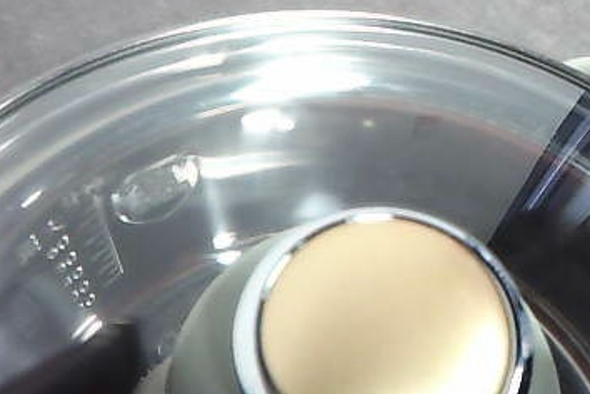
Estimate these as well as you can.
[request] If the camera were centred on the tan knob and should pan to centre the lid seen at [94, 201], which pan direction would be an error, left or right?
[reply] right
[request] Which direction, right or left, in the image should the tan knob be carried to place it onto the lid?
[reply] left
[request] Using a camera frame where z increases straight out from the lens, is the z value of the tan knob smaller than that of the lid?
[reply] yes
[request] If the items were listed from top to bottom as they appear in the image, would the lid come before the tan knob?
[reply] yes
